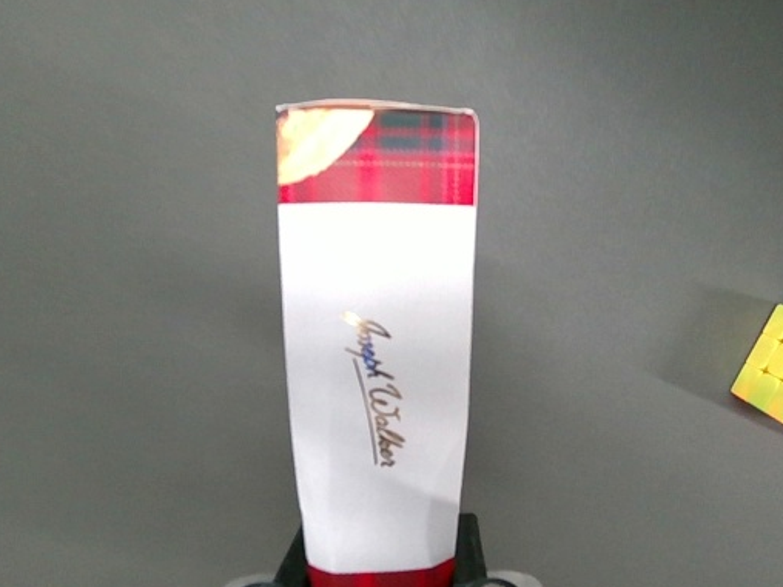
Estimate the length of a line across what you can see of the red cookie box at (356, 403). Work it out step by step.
Real size ≈ 3.5 cm
Edges: (289, 403), (469, 403)
Size in the image = 469 - 289 = 180 px
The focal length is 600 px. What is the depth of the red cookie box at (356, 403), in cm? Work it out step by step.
Depth = focal length * real size / size in the image = 600 * 3.5 / 180 = 11.7 cm
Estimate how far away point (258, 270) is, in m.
0.32
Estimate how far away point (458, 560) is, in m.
0.13
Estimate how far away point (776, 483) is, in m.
0.35
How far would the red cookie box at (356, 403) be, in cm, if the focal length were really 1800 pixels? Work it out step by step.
Depth = focal length * real size / size in the image = 1800 * 3.5 / 180 = 35.0 cm
